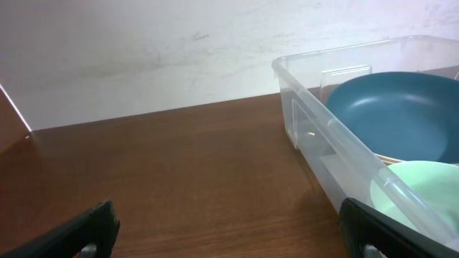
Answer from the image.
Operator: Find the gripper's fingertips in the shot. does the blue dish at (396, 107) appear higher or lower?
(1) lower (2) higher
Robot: 2
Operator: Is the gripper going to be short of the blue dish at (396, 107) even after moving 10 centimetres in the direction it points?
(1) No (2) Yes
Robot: 2
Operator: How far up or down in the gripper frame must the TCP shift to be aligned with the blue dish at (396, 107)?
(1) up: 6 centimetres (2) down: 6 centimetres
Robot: 2
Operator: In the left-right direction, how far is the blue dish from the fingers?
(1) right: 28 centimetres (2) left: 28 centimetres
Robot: 1
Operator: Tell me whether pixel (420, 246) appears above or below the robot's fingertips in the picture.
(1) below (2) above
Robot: 1
